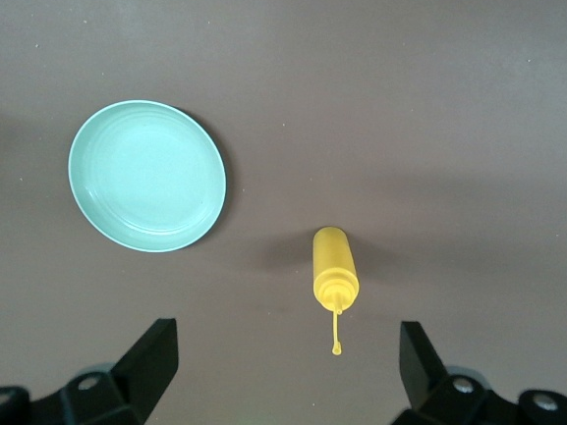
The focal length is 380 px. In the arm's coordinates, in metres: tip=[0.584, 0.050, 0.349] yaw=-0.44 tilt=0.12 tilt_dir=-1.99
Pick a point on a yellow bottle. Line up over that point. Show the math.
Yellow bottle: at (337, 285)
Spot straight below the gripper: (305, 174)
Gap right in the image ≈ 0.033 m
Gap up in the image ≈ -0.084 m
Image right, in the arm's axes = (cos(yaw), sin(yaw)) = (cos(-0.44), sin(-0.44)) = (0.905, -0.426)
Image up, in the arm's axes = (-sin(yaw), cos(yaw)) = (0.426, 0.905)
Move = gap right × image right + gap up × image up = 0.033 × (0.905, -0.426) + (-0.084) × (0.426, 0.905) = (-0.006, -0.090) m
Goal = tip + move = (0.584, 0.050) + (-0.006, -0.090) = (0.578, -0.040) m
Length of the move = √((-0.006)² + (-0.090)²) = 0.090 m
Already lined up (within 0.02 m)? 0.090 ≥ 0.02, so no
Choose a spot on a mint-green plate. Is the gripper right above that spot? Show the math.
Mint-green plate: at (147, 170)
Spot straight below the gripper: (305, 174)
Gap right in the image ≈ -0.207 m
Gap up in the image ≈ 0.010 m
Image right, in the arm's axes = (cos(yaw), sin(yaw)) = (cos(-0.44), sin(-0.44)) = (0.905, -0.426)
Image up, in the arm's axes = (-sin(yaw), cos(yaw)) = (0.426, 0.905)
Move = gap right × image right + gap up × image up = -0.207 × (0.905, -0.426) + 0.010 × (0.426, 0.905) = (-0.183, 0.097) m
Goal = tip + move = (0.584, 0.050) + (-0.183, 0.097) = (0.401, 0.147) m
Length of the move = √((-0.183)² + 0.097²) = 0.207 m
Lined up (within 0.02 m)? 0.207 ≥ 0.02, so no
